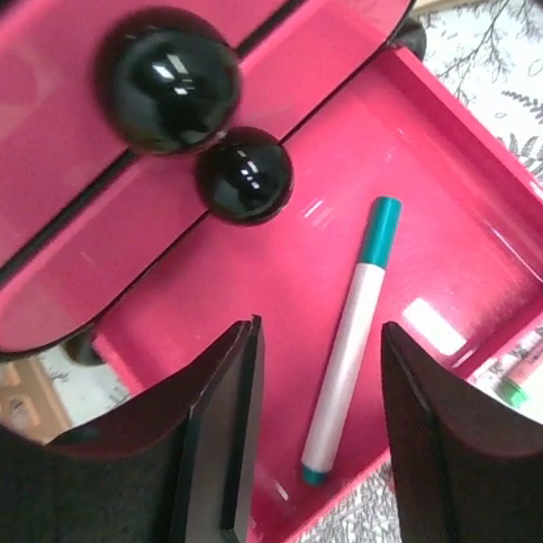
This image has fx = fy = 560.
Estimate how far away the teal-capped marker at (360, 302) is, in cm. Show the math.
Actual span ≈ 12.2 cm
Opposite edges: (310, 484), (390, 198)
Apparent span = √((390 − 310)² + (484 − 198)²) = 297 px
Depth = focal length × actual span / apparent span = 560 × 12.2 / 297 = 23.0 cm
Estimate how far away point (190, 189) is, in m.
0.178
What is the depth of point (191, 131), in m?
0.115
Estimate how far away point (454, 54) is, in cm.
27.3
